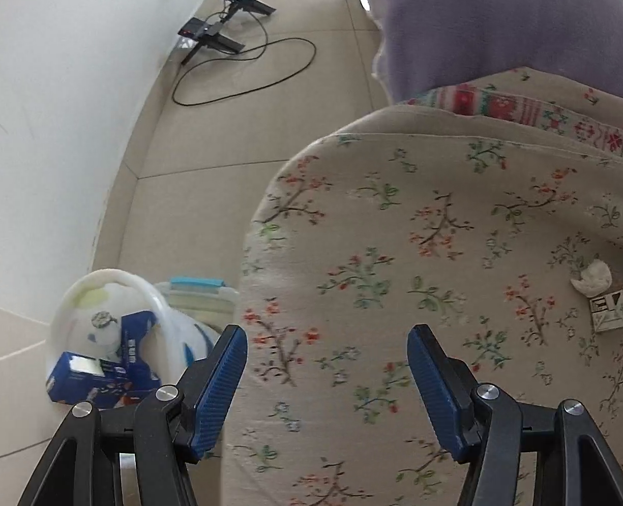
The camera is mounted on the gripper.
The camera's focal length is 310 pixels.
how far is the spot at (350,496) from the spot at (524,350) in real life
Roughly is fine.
178 mm.
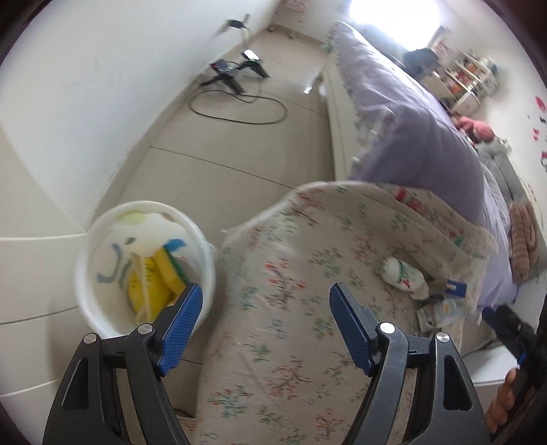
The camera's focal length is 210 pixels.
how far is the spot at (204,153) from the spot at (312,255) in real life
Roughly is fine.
600 mm.
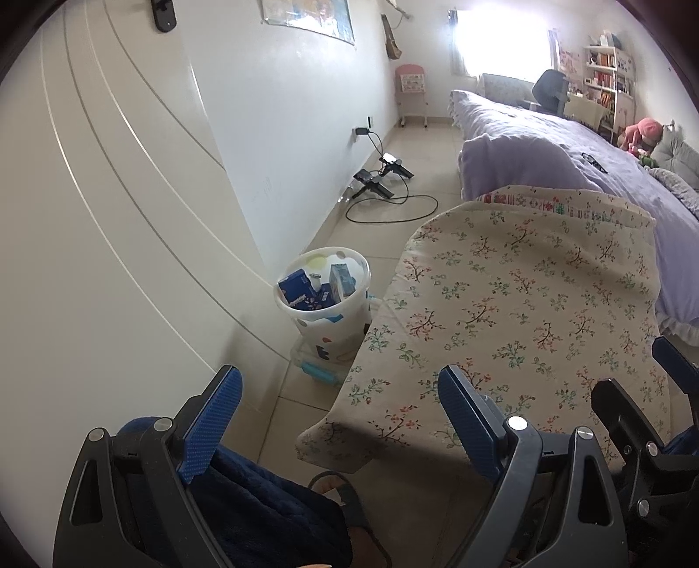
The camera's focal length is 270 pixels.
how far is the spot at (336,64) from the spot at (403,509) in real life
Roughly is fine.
1782 mm.
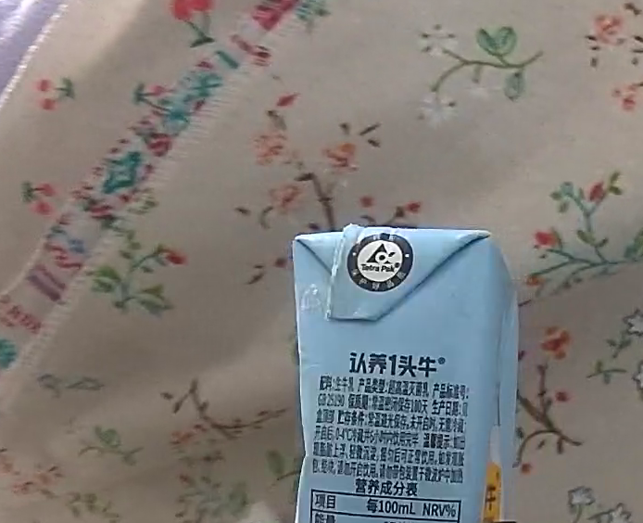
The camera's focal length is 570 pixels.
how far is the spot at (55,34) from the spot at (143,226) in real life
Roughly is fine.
81 mm.
